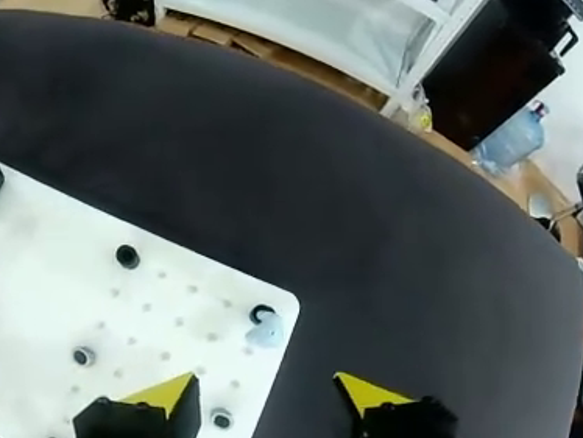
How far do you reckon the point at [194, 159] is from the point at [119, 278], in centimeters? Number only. 9.1
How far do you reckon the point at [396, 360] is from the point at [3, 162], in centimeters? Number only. 31.3
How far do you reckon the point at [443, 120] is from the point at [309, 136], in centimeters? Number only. 138.1
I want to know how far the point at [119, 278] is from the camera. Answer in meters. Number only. 0.163
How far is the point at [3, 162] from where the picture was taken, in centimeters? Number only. 17.1
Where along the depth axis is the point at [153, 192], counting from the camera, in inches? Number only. 7.6
